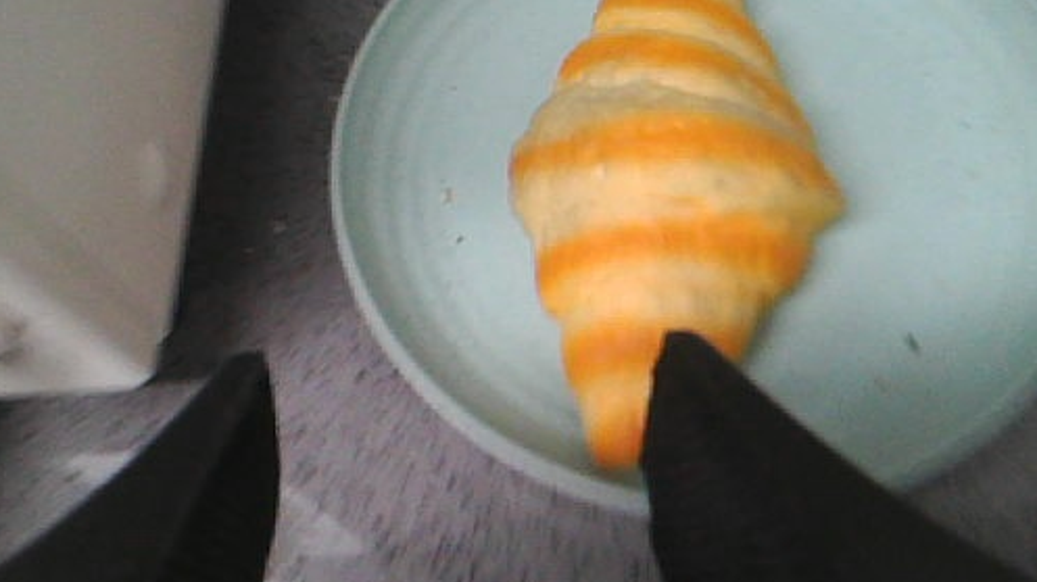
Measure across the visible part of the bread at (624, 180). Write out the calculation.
Real size ≈ 8.0 cm
Edge pixels: (537, 112), (779, 301)
Size in pixels = √((779 - 537)² + (301 - 112)²) = 307 px
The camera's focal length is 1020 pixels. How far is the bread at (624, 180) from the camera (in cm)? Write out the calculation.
Depth = focal length × real size / size in pixels = 1020 × 8.0 / 307 = 26.6 cm
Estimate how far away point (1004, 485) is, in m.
0.241
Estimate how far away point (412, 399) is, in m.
0.278
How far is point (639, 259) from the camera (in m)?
0.248
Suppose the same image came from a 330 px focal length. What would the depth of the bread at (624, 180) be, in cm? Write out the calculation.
Depth = focal length × real size / size in pixels = 330 × 8.0 / 307 = 8.6 cm
